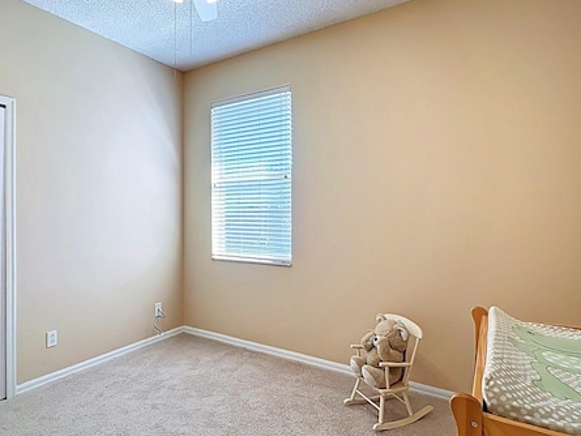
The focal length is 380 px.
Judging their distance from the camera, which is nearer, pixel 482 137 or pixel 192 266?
pixel 482 137

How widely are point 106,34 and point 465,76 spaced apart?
2826mm

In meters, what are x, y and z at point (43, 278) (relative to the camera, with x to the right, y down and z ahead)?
(-1.88, 0.46, 2.69)

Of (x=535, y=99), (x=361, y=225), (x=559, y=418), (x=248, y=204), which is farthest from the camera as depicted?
(x=248, y=204)

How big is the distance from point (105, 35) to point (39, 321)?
240 cm

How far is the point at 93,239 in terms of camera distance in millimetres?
3042

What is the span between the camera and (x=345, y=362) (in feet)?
10.1

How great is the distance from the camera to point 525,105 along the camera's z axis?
2.42 meters

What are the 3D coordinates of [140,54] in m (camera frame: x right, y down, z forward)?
(-1.44, -1.56, 3.45)

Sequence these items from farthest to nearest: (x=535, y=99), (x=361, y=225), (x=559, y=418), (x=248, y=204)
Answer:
1. (x=248, y=204)
2. (x=361, y=225)
3. (x=535, y=99)
4. (x=559, y=418)

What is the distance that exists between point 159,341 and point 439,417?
8.25 ft

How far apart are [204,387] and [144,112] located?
2507 mm

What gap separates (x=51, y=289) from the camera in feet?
9.00

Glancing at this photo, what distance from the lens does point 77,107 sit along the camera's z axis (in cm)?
291

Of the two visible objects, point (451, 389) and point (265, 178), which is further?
point (265, 178)

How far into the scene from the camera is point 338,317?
3.10 m

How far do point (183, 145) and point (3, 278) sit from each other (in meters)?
2.10

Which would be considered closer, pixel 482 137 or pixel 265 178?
pixel 482 137

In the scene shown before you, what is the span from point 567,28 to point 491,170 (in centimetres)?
87

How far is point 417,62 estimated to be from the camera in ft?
8.98

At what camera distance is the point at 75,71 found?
9.47ft

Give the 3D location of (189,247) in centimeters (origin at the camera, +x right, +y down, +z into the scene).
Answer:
(-109, 31, 393)

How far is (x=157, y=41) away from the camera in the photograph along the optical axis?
10.5ft
